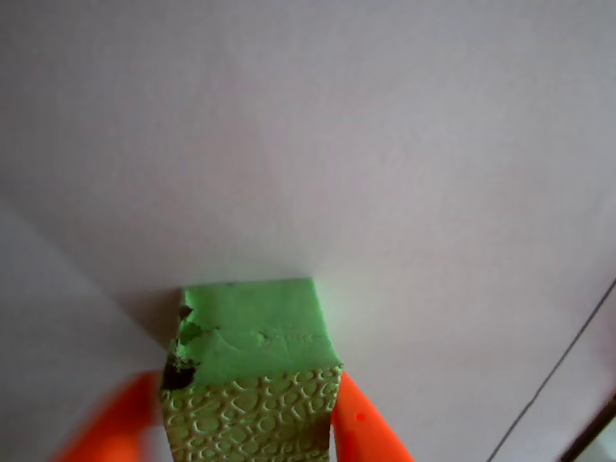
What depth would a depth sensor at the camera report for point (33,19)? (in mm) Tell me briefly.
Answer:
The camera depth at point (33,19) is 61 mm.
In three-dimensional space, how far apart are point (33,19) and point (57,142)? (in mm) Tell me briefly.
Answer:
The Euclidean distance from point (33,19) to point (57,142) measures 23 mm.
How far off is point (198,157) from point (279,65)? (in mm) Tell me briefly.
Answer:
The straight-line distance between point (279,65) and point (198,157) is 27 mm.
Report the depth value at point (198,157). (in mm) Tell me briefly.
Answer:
The photo places point (198,157) at a depth of 77 mm.
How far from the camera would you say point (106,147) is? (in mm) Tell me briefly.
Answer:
Looking through the camera, point (106,147) is about 73 mm away.
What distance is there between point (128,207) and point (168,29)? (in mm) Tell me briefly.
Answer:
The straight-line distance between point (128,207) and point (168,29) is 40 mm.
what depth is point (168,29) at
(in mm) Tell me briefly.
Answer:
The distance from the camera to point (168,29) is 65 mm.
